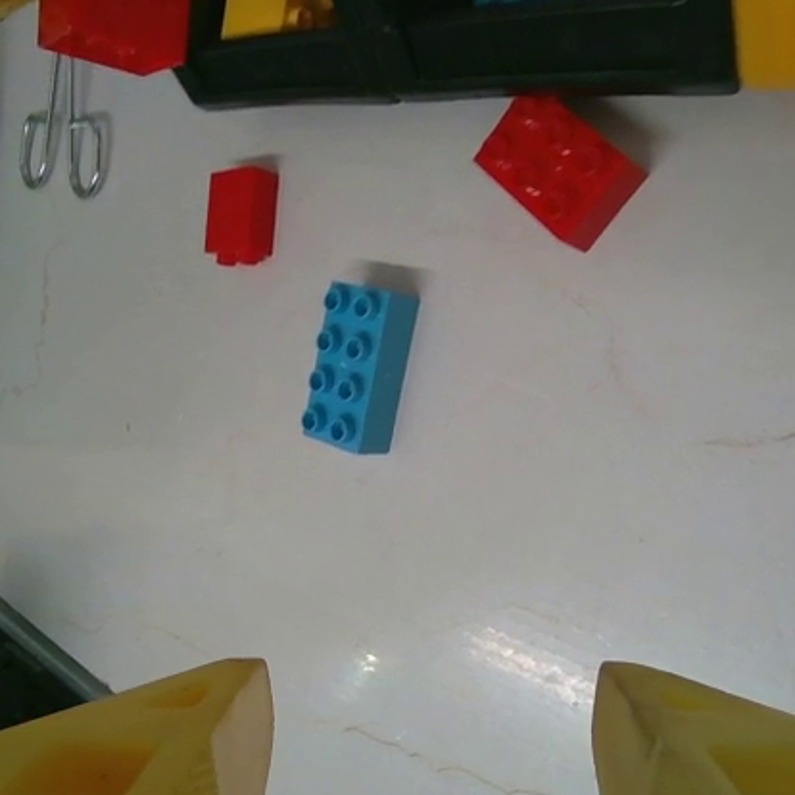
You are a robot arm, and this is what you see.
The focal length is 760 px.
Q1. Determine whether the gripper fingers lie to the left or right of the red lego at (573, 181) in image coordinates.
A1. left

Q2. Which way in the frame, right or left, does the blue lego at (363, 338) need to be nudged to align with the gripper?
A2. right

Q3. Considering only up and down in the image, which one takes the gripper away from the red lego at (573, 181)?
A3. down

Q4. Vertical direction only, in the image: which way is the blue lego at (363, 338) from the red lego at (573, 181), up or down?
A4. down

